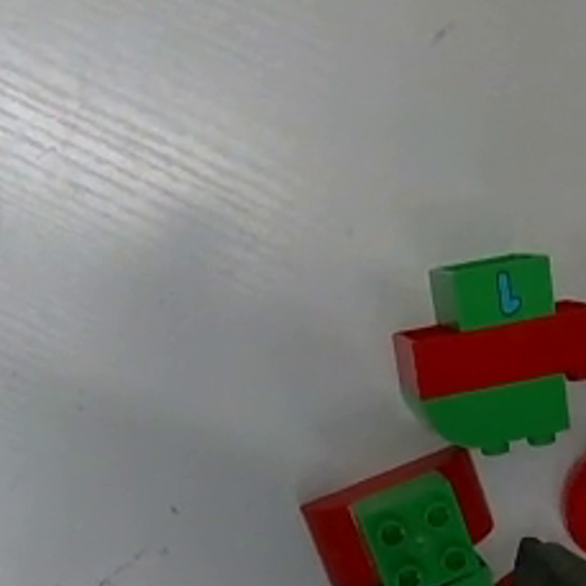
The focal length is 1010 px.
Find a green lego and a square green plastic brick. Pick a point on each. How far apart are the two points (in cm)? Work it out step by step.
Green lego: at (415, 533), depth ≈ 32.2 cm
Square green plastic brick: at (500, 290), depth ≈ 31.5 cm
Gap across the image ≈ 8.1 cm
Depth gap = 32.2 - 31.5 = 0.7 cm
Straight-line distance = √(gap across the image² + depth gap²) = √(8.1² + 0.7²) = 8.1 cm
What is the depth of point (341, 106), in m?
0.33
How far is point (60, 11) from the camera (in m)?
0.32
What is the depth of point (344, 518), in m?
0.34
